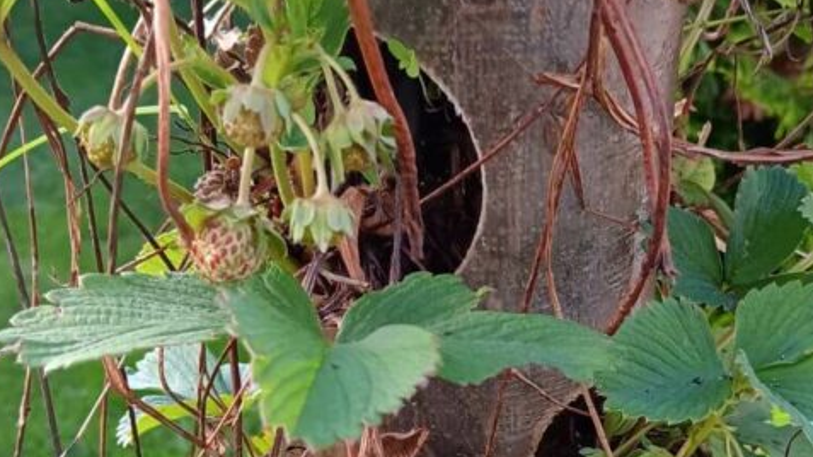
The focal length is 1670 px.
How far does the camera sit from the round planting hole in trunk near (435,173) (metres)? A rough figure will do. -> I'd say 0.66m.
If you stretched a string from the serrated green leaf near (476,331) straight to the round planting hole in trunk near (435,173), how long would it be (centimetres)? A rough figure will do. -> approx 14cm
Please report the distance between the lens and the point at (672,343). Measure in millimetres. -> Approximately 612mm.
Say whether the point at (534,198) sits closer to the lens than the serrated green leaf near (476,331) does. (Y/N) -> N
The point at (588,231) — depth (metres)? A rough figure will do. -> 0.64m, roughly.
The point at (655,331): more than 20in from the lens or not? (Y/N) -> Y
